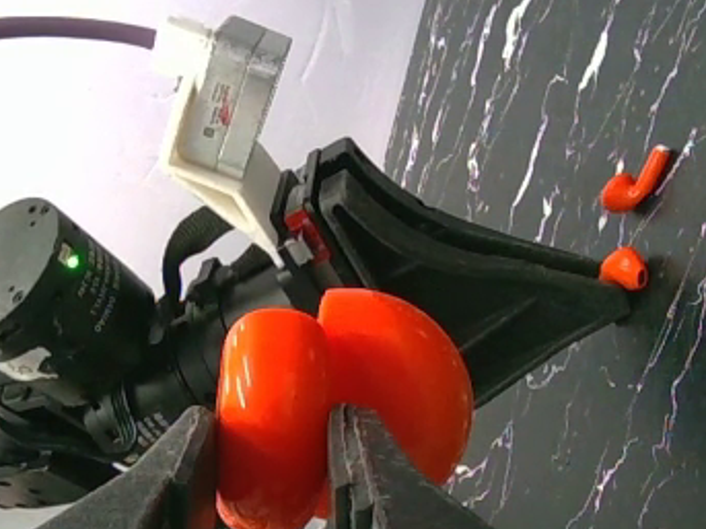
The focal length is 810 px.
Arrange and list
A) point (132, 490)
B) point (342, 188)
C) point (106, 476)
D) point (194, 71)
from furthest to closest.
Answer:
point (106, 476) > point (342, 188) > point (194, 71) > point (132, 490)

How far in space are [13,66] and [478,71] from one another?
0.433m

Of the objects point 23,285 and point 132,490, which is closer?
point 132,490

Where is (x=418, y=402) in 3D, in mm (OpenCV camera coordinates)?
(12, 26, 152)

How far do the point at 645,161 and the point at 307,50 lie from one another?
0.491 m

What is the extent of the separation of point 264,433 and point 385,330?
34 mm

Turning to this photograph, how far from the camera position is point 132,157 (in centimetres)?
76.9

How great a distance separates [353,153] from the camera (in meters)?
0.301

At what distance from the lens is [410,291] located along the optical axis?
0.284m

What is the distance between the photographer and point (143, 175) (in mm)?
774

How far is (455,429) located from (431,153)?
475 millimetres

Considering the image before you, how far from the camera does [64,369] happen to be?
0.884 ft

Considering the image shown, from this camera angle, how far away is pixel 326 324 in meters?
0.156

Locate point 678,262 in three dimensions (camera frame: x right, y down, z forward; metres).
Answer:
(0.112, 0.000, 0.284)

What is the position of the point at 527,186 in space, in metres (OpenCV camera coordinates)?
(0.089, -0.039, 0.424)

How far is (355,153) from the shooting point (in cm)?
30.5

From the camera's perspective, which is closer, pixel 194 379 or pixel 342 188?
pixel 342 188

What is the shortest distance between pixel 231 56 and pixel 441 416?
5.41 inches

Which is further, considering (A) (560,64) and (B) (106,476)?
(A) (560,64)

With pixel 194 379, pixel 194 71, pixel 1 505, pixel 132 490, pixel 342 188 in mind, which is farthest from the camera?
pixel 1 505

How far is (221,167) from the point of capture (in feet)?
0.837

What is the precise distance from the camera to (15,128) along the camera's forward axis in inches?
29.35

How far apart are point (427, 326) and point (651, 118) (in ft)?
0.663
